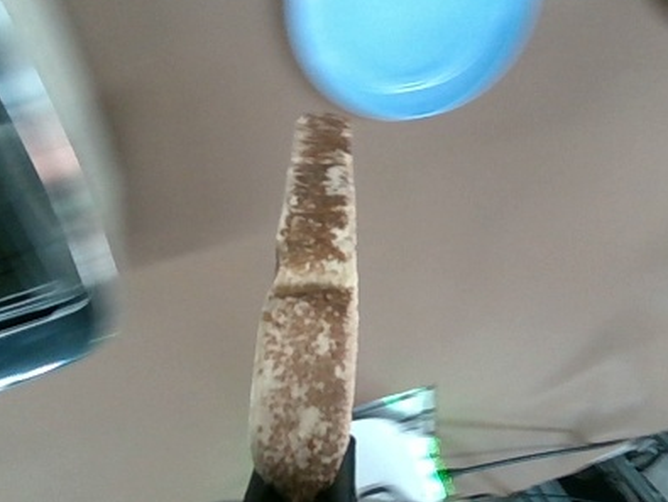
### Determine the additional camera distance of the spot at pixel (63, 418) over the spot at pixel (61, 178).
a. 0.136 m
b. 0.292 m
b. 0.292 m

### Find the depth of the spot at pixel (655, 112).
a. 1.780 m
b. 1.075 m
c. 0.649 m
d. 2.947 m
c. 0.649 m

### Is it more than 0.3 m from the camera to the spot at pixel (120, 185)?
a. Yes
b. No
a. Yes

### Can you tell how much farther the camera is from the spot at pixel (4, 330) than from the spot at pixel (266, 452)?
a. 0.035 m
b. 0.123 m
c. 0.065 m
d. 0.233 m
d. 0.233 m

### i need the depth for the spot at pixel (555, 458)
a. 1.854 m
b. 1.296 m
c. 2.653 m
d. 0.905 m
d. 0.905 m

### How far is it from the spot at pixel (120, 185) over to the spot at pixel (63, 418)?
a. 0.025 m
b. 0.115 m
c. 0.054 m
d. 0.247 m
d. 0.247 m

